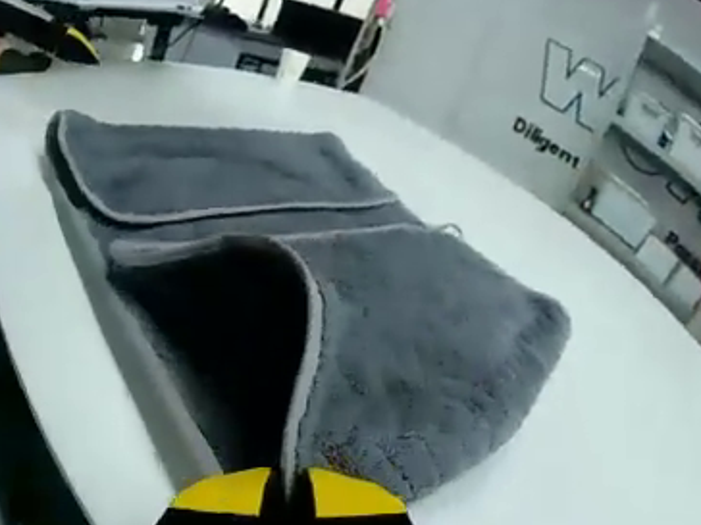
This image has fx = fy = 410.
> At what distance from the camera does the point at [262, 149] appear?
38.5 centimetres.
> Determine the distance from the point at [511, 335] to the point at [316, 214].
17.8 centimetres.
> how far apart the point at [97, 310] and the point at [497, 258]
40.9 centimetres.
> Range to the point at [110, 397]?
13.0 centimetres.
> Let me know the depth of the point at [316, 214].
32.4 centimetres.
